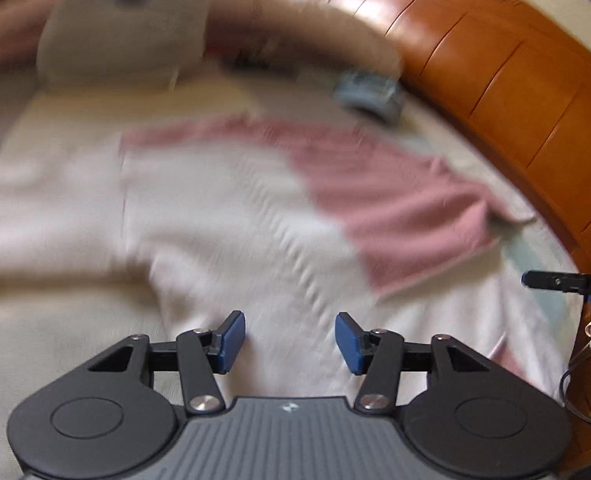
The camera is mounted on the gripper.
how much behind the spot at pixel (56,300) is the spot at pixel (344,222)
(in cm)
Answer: approximately 13.0 centimeters
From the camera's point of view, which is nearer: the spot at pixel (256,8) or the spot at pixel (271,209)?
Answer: the spot at pixel (271,209)
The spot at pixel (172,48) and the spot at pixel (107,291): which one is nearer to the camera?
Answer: the spot at pixel (107,291)
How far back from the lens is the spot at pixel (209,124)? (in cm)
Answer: approximately 30.4 centimeters
